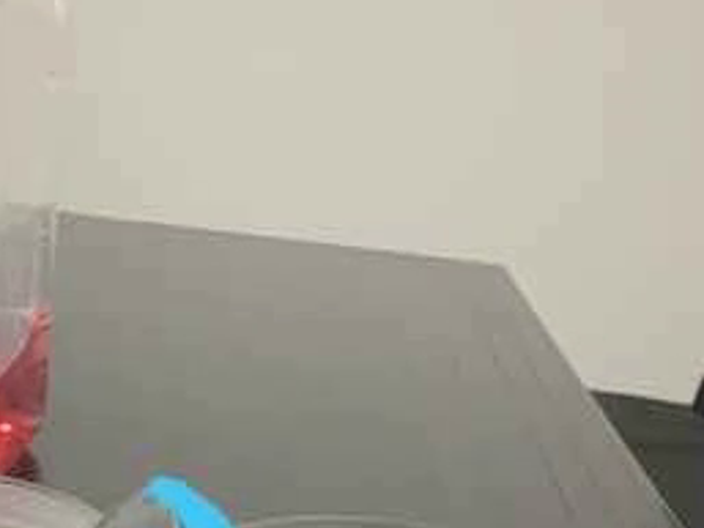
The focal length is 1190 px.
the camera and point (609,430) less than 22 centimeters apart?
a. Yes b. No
b
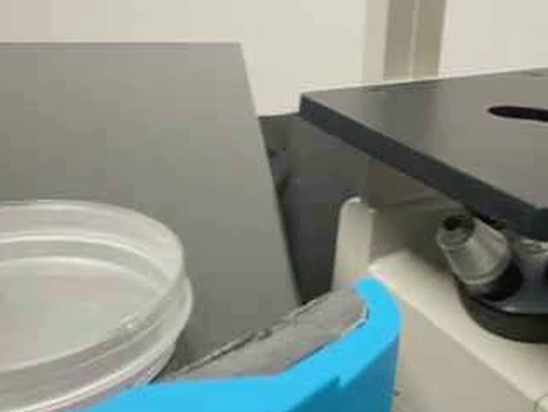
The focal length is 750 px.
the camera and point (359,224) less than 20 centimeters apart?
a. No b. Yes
a
